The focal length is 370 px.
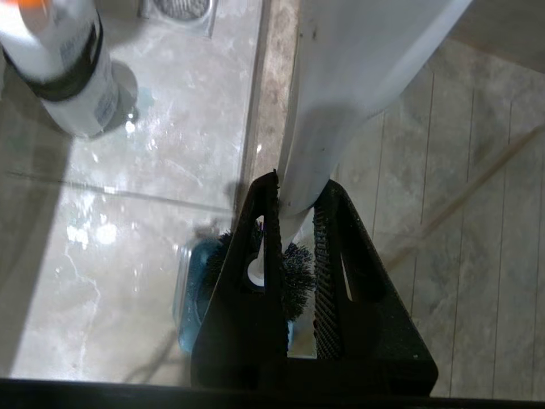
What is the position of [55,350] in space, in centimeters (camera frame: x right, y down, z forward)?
(-26.1, 17.4, 42.0)

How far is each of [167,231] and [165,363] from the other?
0.555ft

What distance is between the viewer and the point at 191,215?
487 millimetres

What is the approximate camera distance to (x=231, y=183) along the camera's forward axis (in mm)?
508

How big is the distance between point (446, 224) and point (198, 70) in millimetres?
453

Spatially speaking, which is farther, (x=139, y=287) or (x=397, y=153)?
(x=397, y=153)

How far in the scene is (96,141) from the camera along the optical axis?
1.502 ft

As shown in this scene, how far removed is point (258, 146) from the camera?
0.480 m

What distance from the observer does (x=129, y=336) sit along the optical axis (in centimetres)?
44.8

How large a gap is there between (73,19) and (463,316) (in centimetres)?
63.7

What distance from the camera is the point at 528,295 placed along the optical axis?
633 millimetres

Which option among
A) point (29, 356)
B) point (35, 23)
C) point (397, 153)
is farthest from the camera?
point (397, 153)

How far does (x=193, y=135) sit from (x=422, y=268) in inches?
15.75

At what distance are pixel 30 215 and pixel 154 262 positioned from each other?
6.17 inches

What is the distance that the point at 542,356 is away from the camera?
628 millimetres

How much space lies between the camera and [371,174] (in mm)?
560

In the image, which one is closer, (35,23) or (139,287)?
(35,23)

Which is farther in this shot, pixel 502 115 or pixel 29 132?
pixel 502 115

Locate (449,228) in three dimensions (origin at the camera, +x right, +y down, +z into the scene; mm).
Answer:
(285, 38, 598)

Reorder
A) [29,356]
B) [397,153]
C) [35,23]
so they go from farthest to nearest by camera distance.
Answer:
[397,153] > [29,356] > [35,23]

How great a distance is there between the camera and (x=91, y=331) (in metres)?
0.434

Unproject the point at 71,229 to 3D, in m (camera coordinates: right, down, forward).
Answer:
(-0.250, 0.031, 0.439)

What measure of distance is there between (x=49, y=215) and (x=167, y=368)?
24.3 centimetres
